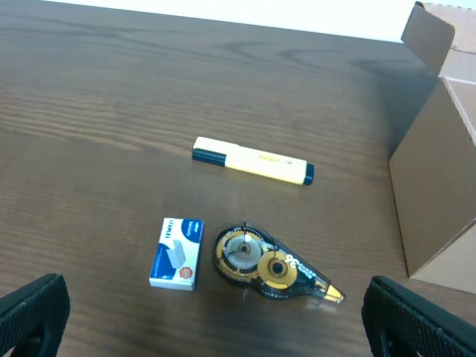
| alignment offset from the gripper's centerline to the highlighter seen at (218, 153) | right 0.5 cm, down 4.1 cm |
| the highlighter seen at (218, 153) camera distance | 30.8 cm |
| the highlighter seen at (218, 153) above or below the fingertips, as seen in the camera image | above |
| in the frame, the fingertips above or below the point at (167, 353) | above |
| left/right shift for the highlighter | right 0.5 cm |
